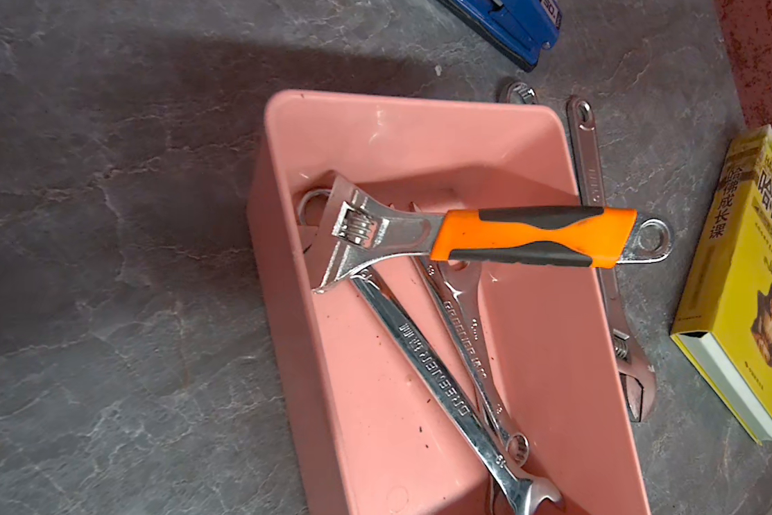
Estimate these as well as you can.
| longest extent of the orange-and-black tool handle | 0.09 m |
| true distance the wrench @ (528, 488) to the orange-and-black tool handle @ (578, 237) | 0.14 m |
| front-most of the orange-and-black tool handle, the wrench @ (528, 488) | the orange-and-black tool handle |
